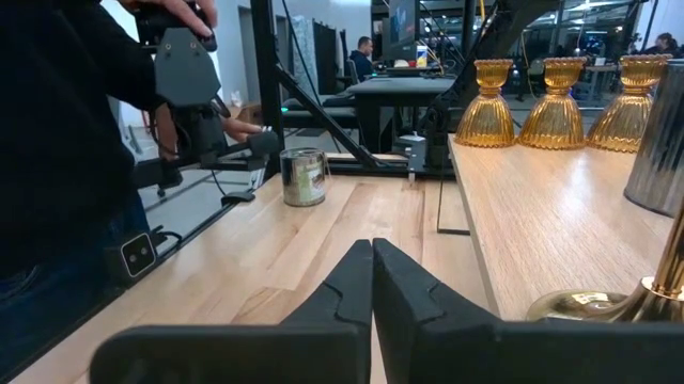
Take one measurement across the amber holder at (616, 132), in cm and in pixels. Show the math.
True size ≈ 9.6 cm
Opposite edges: (610, 149), (644, 55)
Size in the image = √((644 - 610)² + (149 - 55)²) = 100 px
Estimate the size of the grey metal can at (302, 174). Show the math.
True size ≈ 10.2 cm
Opposite edges: (302, 148), (302, 206)
Size in the image = 206 - 148 = 58 px
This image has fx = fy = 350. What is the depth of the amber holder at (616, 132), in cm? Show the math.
Distance from the camera = focal length · true size / size in the image = 350 · 9.6 / 100 = 33.6 cm
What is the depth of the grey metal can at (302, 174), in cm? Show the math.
Distance from the camera = focal length · true size / size in the image = 350 · 10.2 / 58 = 61.6 cm
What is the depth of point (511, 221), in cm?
21.8
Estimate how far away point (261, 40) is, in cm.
70.8
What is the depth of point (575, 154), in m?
0.353
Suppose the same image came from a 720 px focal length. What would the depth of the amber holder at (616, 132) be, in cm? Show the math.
Distance from the camera = focal length · true size / size in the image = 720 · 9.6 / 100 = 69.1 cm
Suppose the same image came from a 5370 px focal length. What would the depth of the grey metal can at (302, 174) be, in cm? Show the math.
Distance from the camera = focal length · true size / size in the image = 5370 · 10.2 / 58 = 944.4 cm
